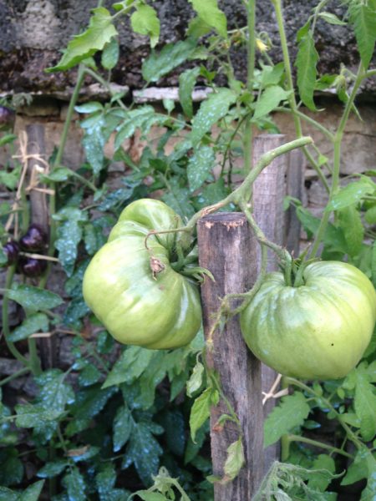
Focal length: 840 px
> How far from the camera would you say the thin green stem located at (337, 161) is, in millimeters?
790
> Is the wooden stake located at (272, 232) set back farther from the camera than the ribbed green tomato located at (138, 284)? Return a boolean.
True
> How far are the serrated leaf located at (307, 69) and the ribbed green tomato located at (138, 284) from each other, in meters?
0.262
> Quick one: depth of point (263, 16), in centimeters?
97.3
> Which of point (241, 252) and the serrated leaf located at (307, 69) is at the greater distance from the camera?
serrated leaf located at (307, 69)
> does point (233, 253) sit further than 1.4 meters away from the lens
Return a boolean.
False
